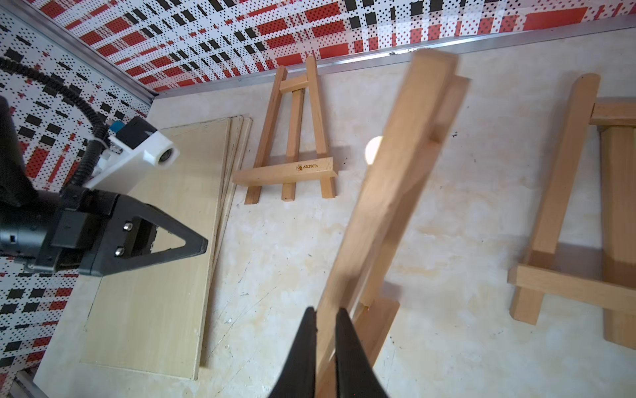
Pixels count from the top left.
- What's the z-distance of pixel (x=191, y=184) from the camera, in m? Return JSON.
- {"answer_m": 0.471}
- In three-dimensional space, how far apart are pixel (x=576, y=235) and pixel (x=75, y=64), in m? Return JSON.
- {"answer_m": 1.053}
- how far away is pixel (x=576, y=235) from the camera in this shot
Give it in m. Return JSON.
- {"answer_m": 0.247}
